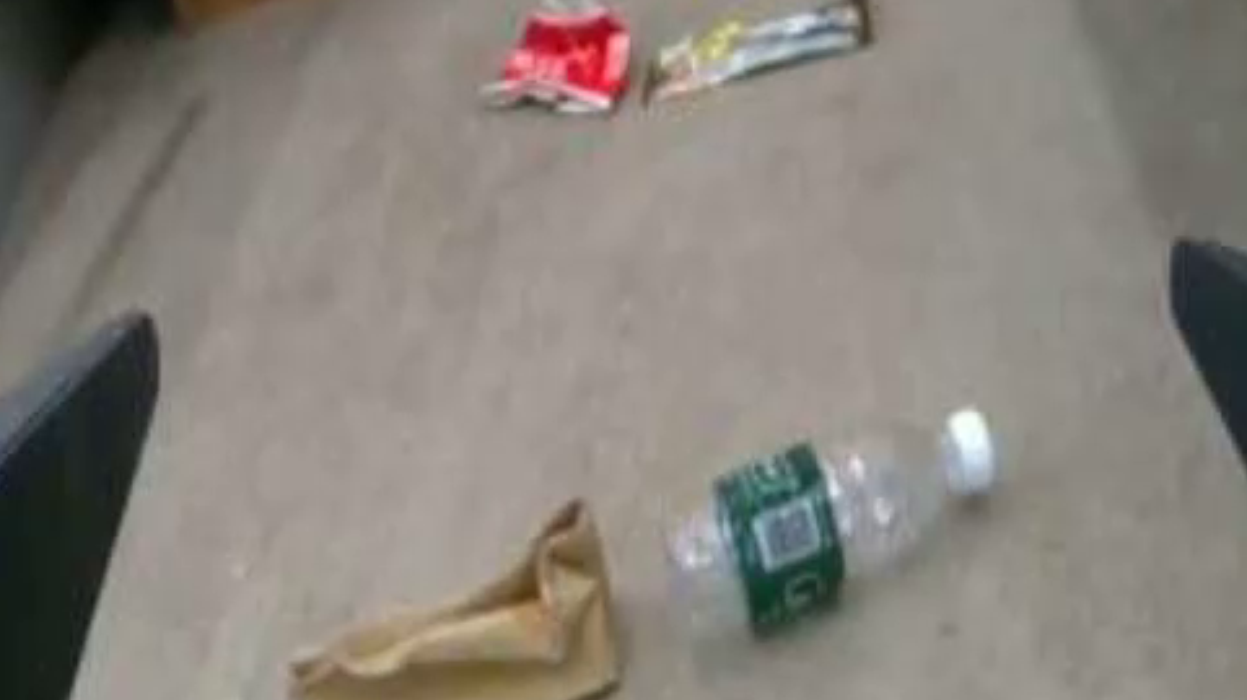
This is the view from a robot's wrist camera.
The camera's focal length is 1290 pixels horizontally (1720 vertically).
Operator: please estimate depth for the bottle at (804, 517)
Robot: 66.1 centimeters.
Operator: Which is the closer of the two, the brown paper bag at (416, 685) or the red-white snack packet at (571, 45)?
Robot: The brown paper bag.
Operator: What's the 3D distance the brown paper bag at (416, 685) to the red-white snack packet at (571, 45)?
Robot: 61.7 centimeters.
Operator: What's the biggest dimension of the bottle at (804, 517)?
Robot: 18.0 centimeters.
